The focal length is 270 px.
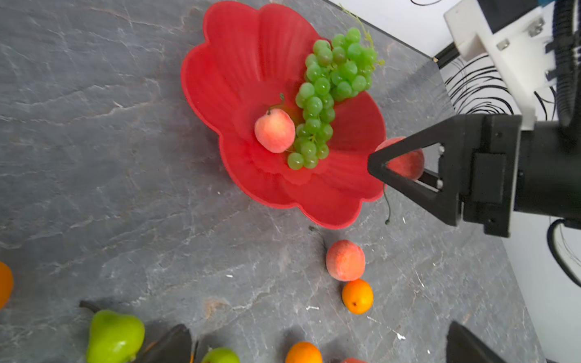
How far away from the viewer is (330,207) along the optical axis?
290mm

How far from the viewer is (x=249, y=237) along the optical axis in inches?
10.66

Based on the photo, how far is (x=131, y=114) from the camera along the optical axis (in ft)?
0.832

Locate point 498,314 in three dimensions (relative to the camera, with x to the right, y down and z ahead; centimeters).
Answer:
(37.7, 22.5, 45.9)

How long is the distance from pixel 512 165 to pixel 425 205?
57 millimetres

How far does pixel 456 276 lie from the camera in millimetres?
429

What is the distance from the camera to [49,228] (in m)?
0.202

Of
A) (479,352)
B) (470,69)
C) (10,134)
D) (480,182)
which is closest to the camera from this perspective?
(479,352)

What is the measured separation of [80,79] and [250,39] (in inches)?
6.42

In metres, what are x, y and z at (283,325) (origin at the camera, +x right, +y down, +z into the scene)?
(-0.004, 0.126, 0.260)

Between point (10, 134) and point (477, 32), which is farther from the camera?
point (10, 134)

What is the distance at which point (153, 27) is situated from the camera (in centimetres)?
29.2

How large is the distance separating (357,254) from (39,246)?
0.249 m

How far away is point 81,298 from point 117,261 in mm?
27

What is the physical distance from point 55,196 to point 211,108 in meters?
0.127

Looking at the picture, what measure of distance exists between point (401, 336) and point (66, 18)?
17.91 inches

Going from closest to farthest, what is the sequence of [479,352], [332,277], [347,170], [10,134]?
[479,352] < [10,134] < [332,277] < [347,170]

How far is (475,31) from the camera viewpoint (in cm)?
16.5

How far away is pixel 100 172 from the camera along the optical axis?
0.747ft

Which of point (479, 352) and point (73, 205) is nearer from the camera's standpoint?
point (479, 352)

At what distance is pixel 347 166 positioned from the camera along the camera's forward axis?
13.83 inches

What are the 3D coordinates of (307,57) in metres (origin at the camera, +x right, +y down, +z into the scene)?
(0.022, -0.141, 0.333)
